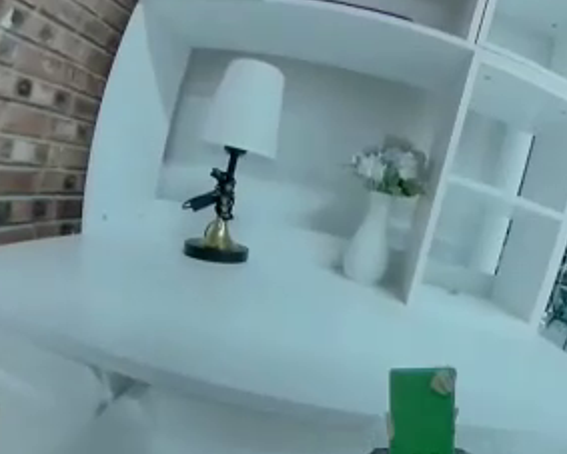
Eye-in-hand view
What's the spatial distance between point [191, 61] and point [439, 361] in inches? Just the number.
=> 38.1
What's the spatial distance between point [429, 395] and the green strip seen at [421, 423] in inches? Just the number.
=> 0.4
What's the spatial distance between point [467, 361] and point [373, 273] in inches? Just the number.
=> 14.2
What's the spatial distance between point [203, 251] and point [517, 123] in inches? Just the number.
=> 30.1
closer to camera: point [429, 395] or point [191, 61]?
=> point [429, 395]
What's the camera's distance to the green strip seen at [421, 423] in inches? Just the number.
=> 2.9
